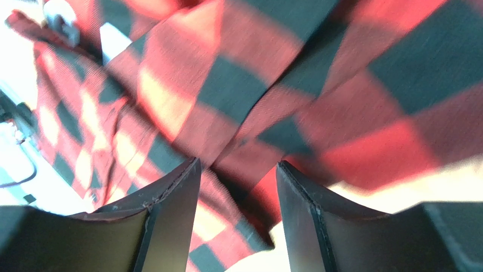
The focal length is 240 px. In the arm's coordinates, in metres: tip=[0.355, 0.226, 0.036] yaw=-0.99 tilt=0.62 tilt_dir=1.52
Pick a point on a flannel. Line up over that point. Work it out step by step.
Flannel: at (329, 84)
Spot straight below the gripper: (241, 158)
Gap right in the image ≈ 0.043 m
Gap up in the image ≈ 0.053 m
Image right, in the arm's axes = (cos(yaw), sin(yaw)) = (cos(-0.99), sin(-0.99)) = (0.549, -0.836)
Image up, in the arm's axes = (-sin(yaw), cos(yaw)) = (0.836, 0.549)
Move = gap right · image right + gap up · image up = 0.043 · (0.549, -0.836) + 0.053 · (0.836, 0.549) = (0.068, -0.007) m
New position = tip + move = (0.355, 0.226) + (0.068, -0.007) = (0.423, 0.219) m
Distance to move = √(0.068² + (-0.007)²) = 0.068 m
Already lined up (within 0.02 m)? 0.068 ≥ 0.02, so no
